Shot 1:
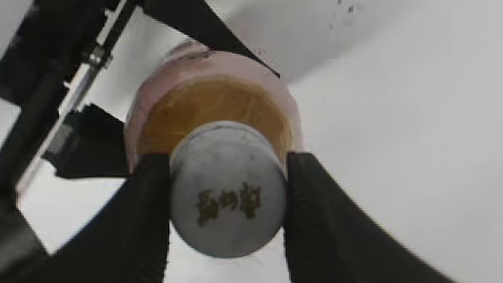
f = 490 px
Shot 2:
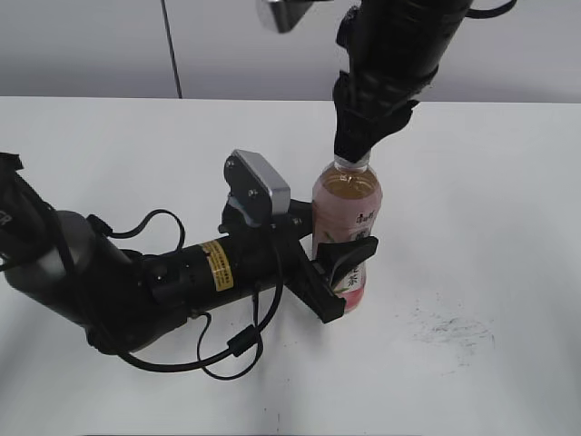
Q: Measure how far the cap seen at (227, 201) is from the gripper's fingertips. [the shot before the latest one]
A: about 1.2 cm
